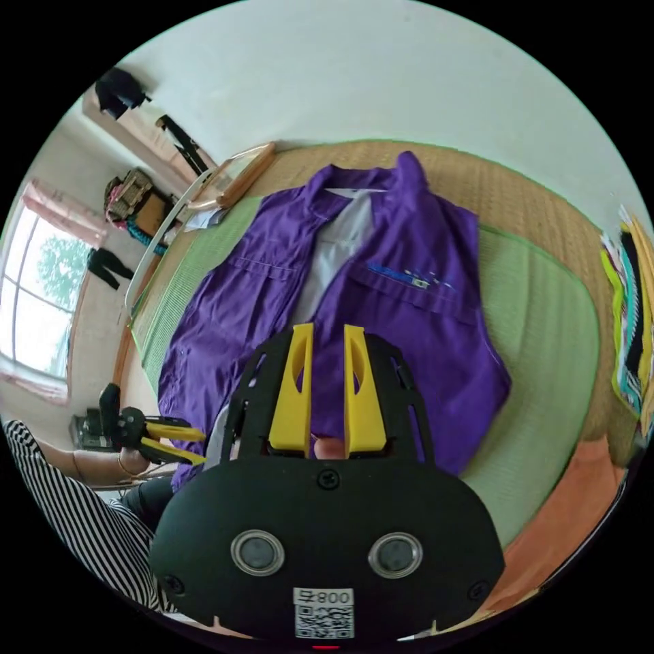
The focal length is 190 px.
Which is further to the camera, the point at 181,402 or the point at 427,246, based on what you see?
the point at 181,402

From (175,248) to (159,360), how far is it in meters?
0.544

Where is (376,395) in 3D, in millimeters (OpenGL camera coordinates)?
(19, -27, -76)

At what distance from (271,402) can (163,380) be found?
0.588 metres

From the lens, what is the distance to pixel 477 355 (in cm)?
21.9

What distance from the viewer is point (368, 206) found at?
34.3 cm

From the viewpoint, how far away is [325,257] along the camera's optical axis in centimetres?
34.3

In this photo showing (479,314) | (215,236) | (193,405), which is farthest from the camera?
(215,236)

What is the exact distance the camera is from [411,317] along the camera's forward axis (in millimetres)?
265

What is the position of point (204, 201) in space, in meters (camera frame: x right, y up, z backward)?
(-0.500, 0.516, -0.551)

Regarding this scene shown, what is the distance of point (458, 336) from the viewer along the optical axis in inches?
9.25

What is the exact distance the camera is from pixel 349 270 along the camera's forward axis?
286 mm

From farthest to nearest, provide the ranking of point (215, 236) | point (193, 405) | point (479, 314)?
point (215, 236)
point (193, 405)
point (479, 314)

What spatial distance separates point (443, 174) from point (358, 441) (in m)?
0.547

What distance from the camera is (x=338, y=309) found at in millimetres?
289

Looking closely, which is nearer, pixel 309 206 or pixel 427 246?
pixel 427 246

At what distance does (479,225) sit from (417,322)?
239mm

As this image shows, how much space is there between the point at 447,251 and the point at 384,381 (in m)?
0.270

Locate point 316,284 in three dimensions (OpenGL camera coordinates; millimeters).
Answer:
(-26, 85, -335)

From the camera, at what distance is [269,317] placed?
1.156 ft

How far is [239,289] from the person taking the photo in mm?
395

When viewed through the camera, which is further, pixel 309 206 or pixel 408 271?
pixel 309 206

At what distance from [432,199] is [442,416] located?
33.9cm
